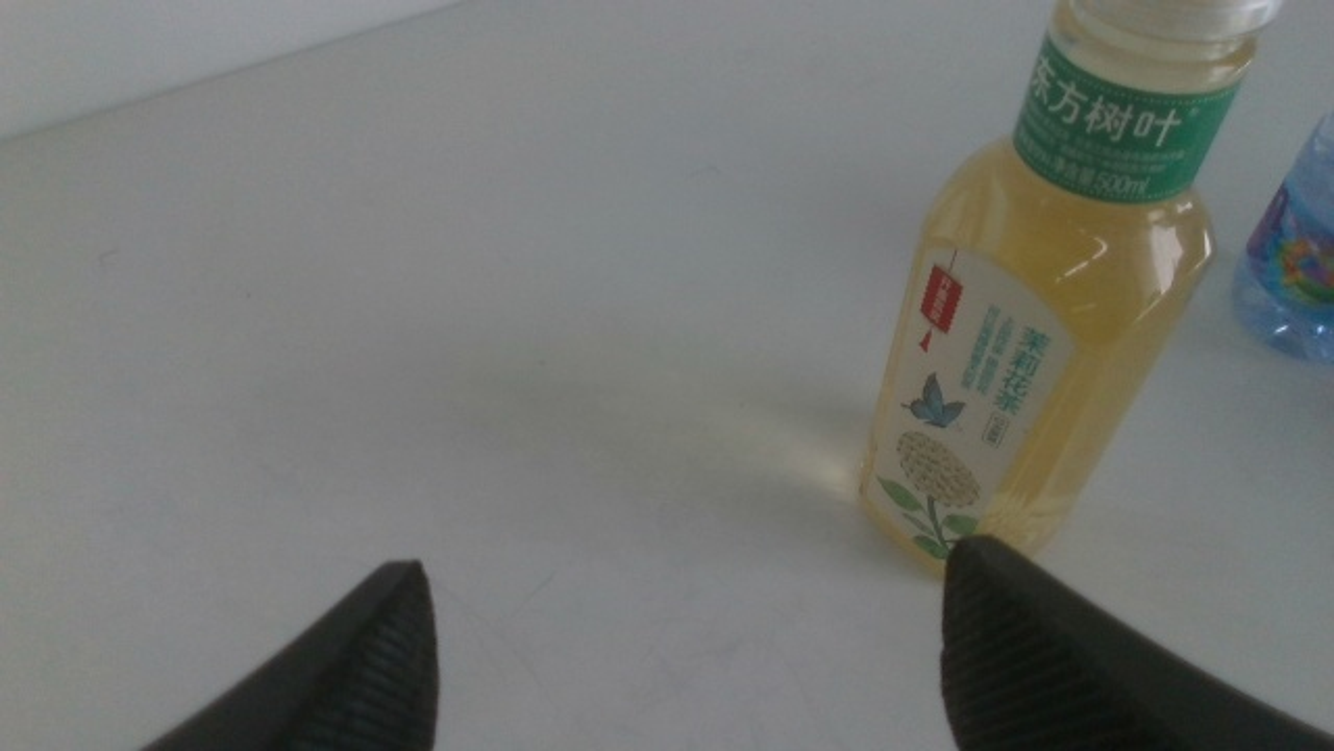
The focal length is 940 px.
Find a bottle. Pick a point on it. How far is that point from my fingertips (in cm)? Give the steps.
Where the fingertips would meet: at (707, 607), depth ≈ 11.9 cm
Bottle: at (1068, 240), depth ≈ 20.5 cm
Ahead = object depth − fingertip depth = 20.5 − 11.9 = 8.6 cm
Right of the fingertips ≈ 8.1 cm
Down from the fingertips ≈ -5.9 cm
Distance = √(ahead² + right² + down²) = √(8.6² + 8.1² + (-5.9)²) = 13.2 cm
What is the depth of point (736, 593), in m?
0.303
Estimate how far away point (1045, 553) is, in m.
0.313
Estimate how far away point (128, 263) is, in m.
0.408
